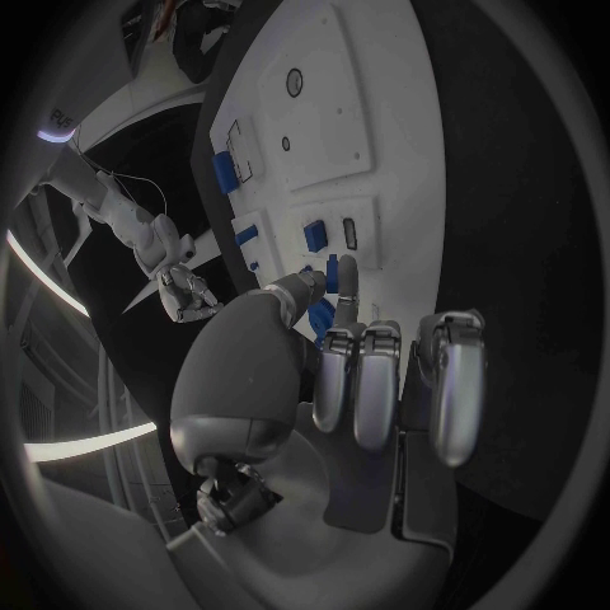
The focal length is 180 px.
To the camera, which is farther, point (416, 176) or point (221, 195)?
point (221, 195)

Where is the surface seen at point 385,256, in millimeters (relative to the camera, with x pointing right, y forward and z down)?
(68, 141, -35)

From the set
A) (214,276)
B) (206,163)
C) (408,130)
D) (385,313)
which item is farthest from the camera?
(214,276)

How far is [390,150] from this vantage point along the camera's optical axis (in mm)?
94

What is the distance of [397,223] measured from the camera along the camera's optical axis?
0.389 feet

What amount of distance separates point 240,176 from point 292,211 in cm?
11.2

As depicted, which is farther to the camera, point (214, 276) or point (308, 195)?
point (214, 276)

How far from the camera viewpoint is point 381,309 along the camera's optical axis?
173 millimetres

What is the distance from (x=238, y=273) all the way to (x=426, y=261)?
1.959 feet

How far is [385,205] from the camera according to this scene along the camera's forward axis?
118 mm

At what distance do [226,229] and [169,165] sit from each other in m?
1.378

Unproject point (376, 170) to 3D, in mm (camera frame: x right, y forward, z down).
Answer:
(51, 110, -81)

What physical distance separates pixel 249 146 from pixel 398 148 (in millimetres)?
187

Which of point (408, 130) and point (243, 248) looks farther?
point (243, 248)

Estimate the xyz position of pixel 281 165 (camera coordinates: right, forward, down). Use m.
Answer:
(-0.030, 0.170, -0.126)

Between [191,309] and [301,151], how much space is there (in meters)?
0.341

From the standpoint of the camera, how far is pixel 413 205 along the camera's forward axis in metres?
0.102

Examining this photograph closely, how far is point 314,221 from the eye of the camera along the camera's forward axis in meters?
0.173

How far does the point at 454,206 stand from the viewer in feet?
0.275

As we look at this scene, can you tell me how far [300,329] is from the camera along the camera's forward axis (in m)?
0.366

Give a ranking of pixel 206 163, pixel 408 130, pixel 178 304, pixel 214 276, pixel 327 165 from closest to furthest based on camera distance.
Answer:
pixel 408 130
pixel 327 165
pixel 178 304
pixel 206 163
pixel 214 276

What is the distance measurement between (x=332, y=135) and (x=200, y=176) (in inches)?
22.70

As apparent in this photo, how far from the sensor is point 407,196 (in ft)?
0.336
